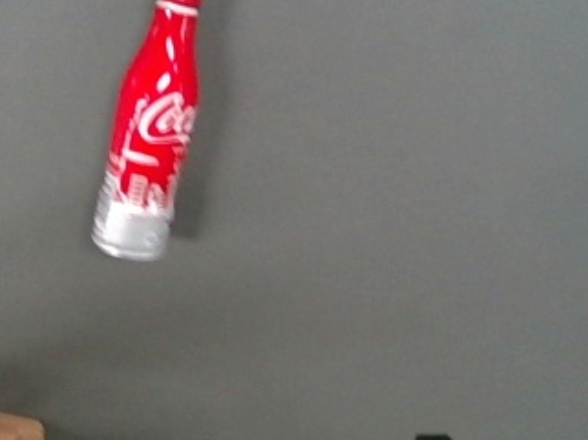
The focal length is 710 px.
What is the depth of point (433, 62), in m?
0.478
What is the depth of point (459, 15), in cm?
46.8
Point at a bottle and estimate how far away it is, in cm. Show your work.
Position in the image: (159, 86)
Edges: (116, 109), (192, 124)
Size in pixels = √((192 − 116)² + (124 − 109)²) = 77 px
Real size ≈ 4.9 cm
Depth = focal length × real size ÷ size in pixels = 710 × 4.9 ÷ 77 = 45.2 cm
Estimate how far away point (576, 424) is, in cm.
56.1
